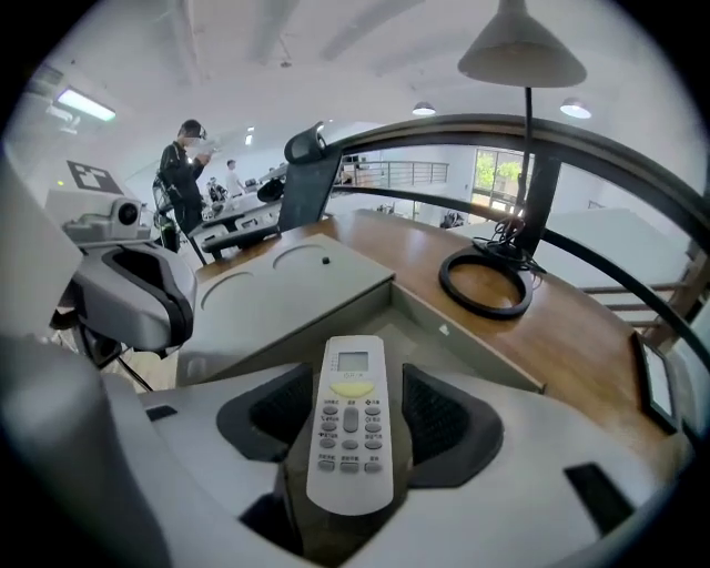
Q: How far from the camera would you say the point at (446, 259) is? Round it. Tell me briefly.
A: 26 cm from the camera.
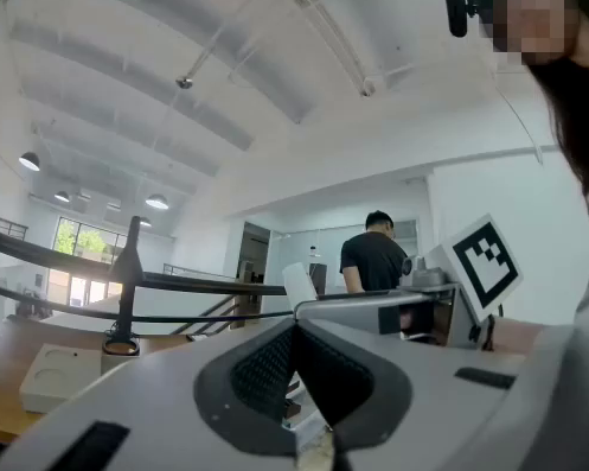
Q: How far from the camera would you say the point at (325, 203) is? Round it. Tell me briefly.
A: 381 cm from the camera.
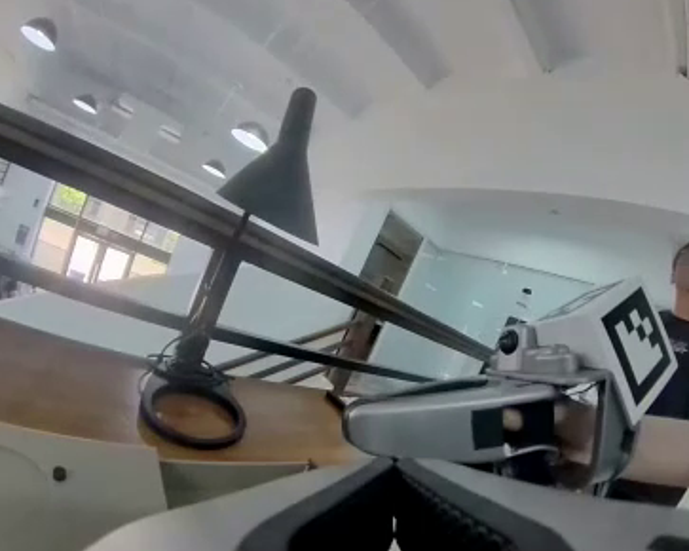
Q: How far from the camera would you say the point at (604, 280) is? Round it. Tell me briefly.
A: 254 cm from the camera.
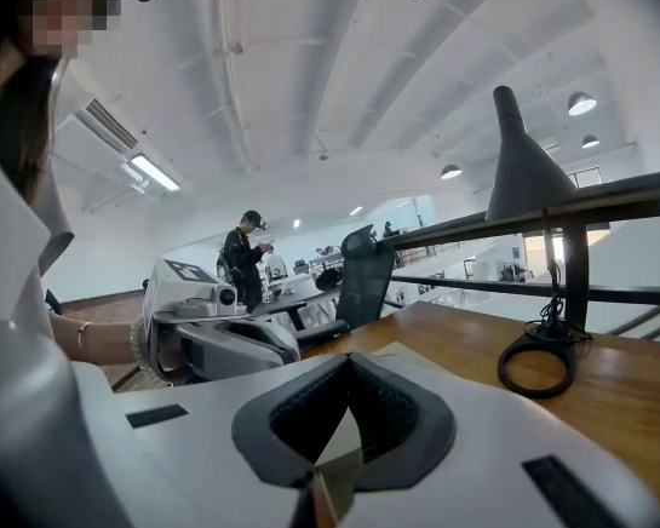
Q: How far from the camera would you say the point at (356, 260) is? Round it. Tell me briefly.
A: 112 cm from the camera.
